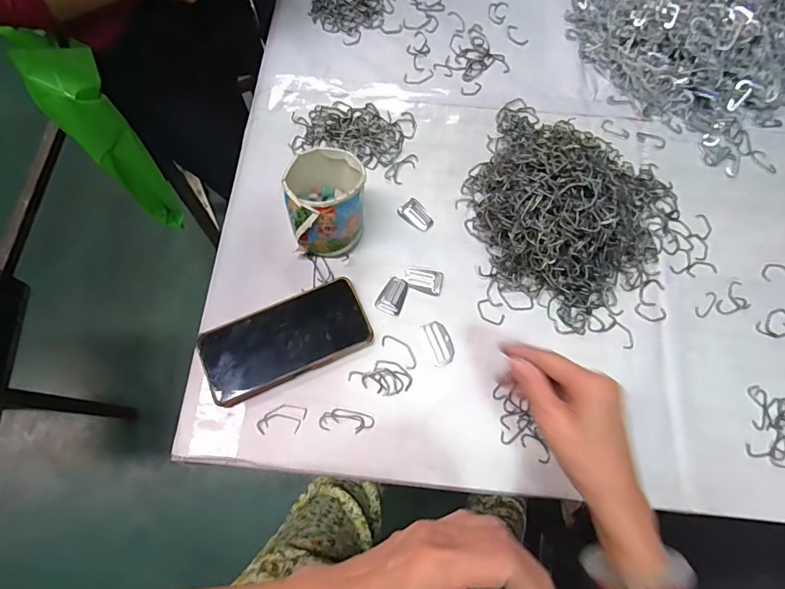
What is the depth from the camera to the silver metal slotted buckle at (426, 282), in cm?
48.1
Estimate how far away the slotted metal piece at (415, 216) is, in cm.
50.7
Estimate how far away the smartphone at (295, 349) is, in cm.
45.2
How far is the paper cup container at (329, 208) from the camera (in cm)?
46.8
